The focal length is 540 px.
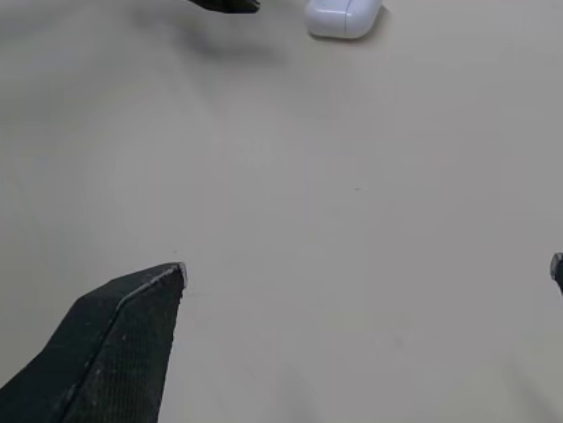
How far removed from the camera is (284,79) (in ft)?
1.027

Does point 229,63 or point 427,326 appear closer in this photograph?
point 427,326

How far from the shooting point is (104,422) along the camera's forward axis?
0.068 metres

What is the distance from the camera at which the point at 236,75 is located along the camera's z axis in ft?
1.049

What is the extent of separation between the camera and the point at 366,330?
0.658ft

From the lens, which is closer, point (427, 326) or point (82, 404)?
point (82, 404)

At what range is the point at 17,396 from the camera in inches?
2.50

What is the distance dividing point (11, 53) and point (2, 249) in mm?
164

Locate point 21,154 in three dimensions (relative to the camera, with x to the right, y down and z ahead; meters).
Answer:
(-0.137, -0.030, 0.296)

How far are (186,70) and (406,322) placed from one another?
0.679 ft

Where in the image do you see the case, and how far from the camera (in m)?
(342, 7), 0.318 m

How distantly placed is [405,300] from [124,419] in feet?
0.492

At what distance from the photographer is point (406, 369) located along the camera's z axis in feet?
0.614

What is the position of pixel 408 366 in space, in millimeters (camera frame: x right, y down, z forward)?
(45, 55, 188)

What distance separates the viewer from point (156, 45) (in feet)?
1.136

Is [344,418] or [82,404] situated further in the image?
[344,418]

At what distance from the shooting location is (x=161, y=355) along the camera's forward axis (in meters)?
0.091
